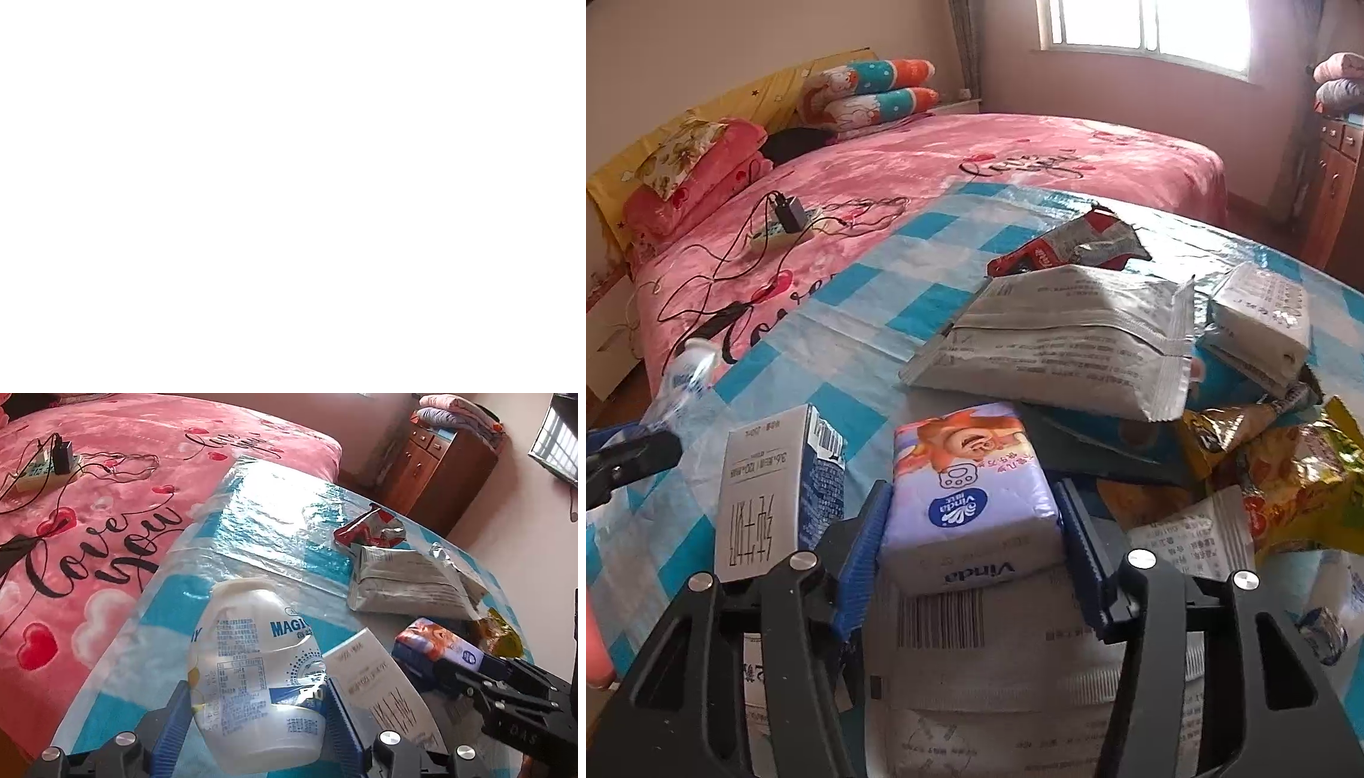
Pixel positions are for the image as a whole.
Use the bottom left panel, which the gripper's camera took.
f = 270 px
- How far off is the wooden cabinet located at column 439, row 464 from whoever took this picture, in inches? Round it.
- 42 inches.
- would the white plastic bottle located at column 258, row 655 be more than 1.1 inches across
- Yes.
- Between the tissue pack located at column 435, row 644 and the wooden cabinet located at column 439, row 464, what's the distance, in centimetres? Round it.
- 151 centimetres.
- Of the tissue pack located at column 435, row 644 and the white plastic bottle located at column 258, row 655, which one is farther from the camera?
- The tissue pack.
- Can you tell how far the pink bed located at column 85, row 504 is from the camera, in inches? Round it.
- 16 inches.
